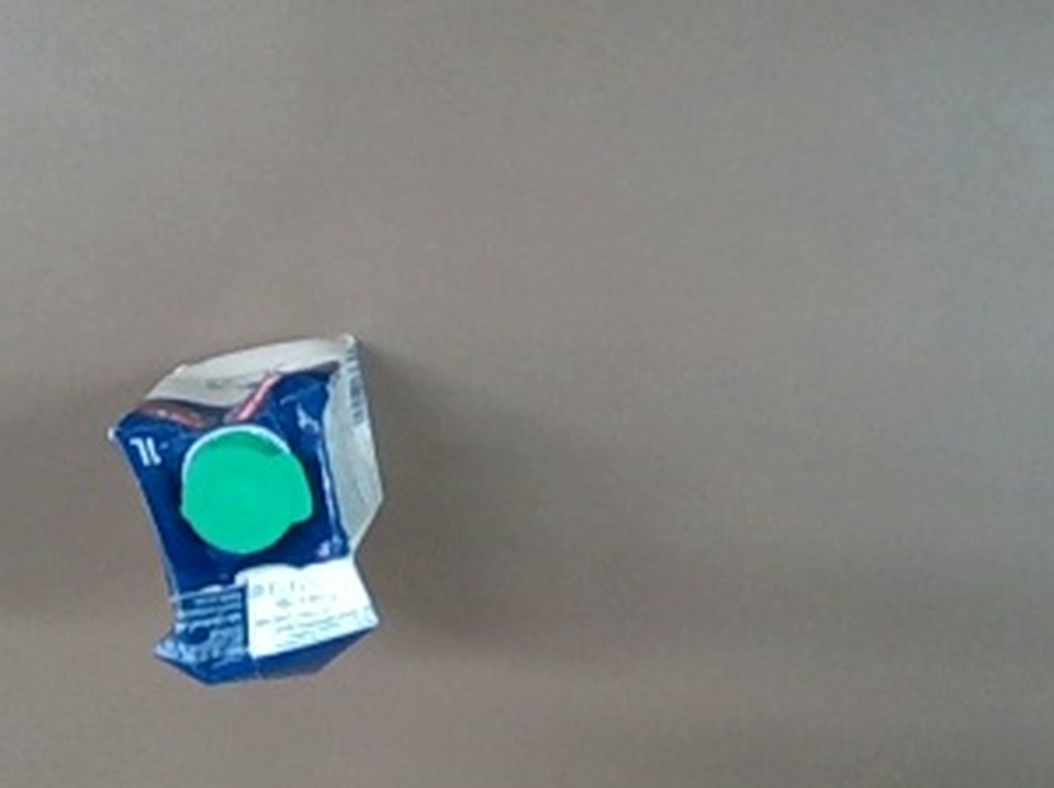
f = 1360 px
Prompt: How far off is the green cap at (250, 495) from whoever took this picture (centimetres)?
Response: 36.6 centimetres

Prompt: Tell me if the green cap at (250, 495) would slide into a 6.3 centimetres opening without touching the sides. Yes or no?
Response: Yes

